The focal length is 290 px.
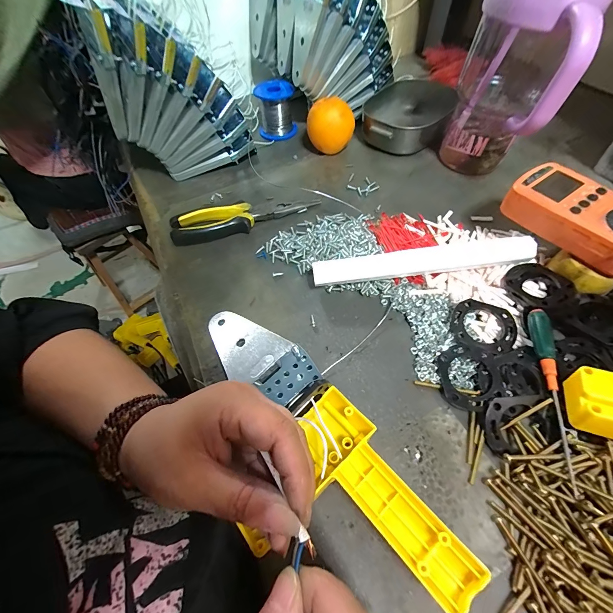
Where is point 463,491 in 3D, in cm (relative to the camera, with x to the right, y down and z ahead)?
(11.9, 14.0, 22.2)

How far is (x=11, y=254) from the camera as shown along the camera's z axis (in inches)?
57.78

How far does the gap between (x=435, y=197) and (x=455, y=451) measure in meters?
0.322

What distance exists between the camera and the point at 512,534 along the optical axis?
8.05 inches

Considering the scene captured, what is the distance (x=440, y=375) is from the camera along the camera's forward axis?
266mm

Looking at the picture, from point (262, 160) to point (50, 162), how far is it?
1.889 feet

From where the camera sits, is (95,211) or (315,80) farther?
(95,211)

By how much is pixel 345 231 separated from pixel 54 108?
2.015 feet

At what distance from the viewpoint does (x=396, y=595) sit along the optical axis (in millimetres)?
197

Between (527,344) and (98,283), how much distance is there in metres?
1.535

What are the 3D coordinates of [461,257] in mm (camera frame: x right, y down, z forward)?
(159, -50, 301)

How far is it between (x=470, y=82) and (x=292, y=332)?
1.252 ft

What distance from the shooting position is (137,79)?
0.342 meters

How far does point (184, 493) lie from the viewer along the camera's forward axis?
14.9cm

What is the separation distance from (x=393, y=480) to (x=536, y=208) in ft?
0.944

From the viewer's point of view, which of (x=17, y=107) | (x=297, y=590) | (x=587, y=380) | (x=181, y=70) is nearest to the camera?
(x=297, y=590)

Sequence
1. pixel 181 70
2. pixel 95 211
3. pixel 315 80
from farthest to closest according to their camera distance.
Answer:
1. pixel 95 211
2. pixel 315 80
3. pixel 181 70

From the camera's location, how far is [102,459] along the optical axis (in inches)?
6.99

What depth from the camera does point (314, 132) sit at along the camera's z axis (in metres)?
0.439

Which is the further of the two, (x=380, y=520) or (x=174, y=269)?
(x=174, y=269)

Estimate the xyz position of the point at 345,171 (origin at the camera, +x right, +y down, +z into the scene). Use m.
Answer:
(0.059, -0.205, 0.445)

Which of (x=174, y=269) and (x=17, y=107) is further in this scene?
(x=17, y=107)

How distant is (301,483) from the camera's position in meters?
0.147
